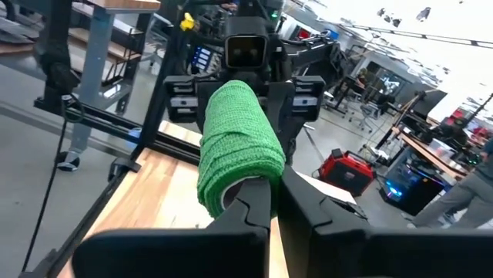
Input: Must the end effector translate rightward to align with the green fabric at (242, 154)? Return a boolean.
Output: false
